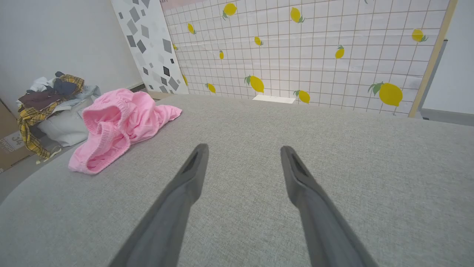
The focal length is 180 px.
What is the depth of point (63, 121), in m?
1.13
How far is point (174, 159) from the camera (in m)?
0.29
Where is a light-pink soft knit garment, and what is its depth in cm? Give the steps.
Position in the image: (124, 118)
Opposite edges: (98, 98), (129, 145)
Span in the image = sqrt((129 - 98)**2 + (145 - 98)**2) = 56 px
Actual span ~ 10.5 cm
Distance = focal length * actual span / span in the image = 180 * 10.5 / 56 = 33.8 cm
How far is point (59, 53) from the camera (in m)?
1.35
